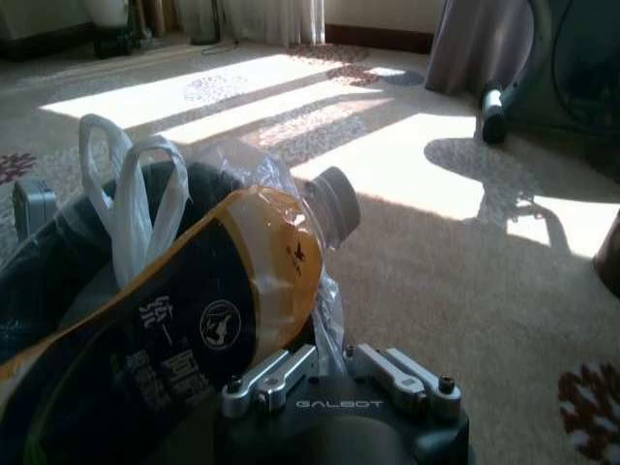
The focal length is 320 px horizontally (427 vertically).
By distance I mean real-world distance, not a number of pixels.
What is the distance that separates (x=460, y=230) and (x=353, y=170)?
0.38 m

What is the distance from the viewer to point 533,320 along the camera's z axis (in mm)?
660

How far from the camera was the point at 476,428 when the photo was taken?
0.49 metres

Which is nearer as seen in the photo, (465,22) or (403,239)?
(403,239)

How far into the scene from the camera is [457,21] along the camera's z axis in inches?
57.31

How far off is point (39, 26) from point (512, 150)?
2833mm

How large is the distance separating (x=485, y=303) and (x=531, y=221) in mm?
327

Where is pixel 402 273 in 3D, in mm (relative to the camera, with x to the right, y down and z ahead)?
(210, 60, 754)

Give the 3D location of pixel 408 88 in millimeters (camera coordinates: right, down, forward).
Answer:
(476, -577, 1596)

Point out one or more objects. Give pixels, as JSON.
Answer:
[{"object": "white knotted bag", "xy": [131, 209]}]

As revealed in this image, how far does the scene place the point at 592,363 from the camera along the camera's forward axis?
0.59 m

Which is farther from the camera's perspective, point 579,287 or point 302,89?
point 302,89

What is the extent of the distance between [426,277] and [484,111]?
0.80 metres

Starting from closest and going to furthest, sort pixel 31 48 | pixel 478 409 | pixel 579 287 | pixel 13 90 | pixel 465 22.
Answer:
1. pixel 478 409
2. pixel 579 287
3. pixel 465 22
4. pixel 13 90
5. pixel 31 48

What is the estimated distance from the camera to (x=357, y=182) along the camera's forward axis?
1021 mm

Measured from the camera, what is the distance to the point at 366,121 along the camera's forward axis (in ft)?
4.39

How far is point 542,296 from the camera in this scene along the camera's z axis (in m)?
0.70

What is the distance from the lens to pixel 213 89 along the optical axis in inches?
64.22
